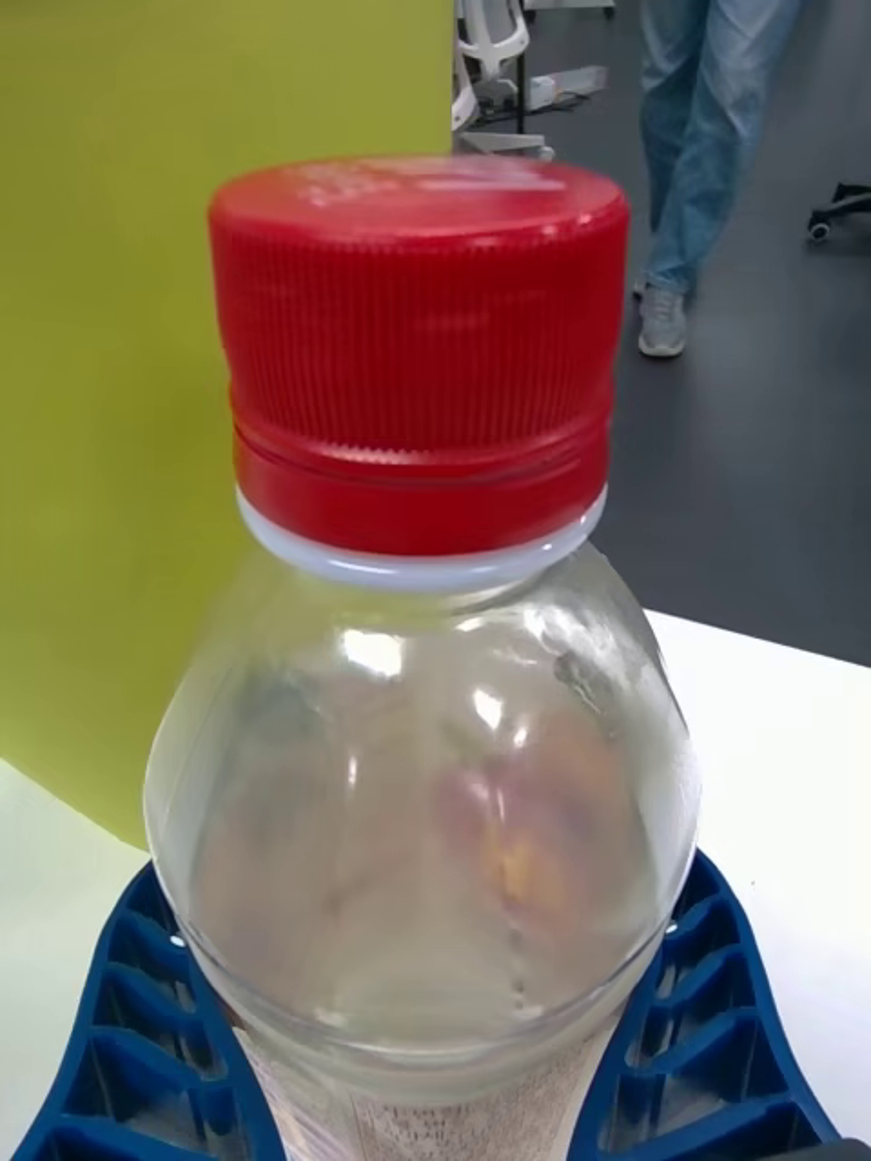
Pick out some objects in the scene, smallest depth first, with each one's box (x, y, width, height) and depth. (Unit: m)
1. white office chair: [452, 38, 27, 94]; 2.003 m
2. white office chair: [457, 0, 73, 82]; 2.236 m

